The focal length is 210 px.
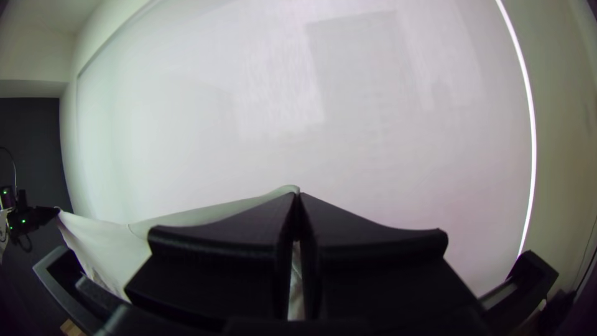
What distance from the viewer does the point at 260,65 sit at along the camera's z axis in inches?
12.70

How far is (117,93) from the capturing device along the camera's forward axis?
448mm
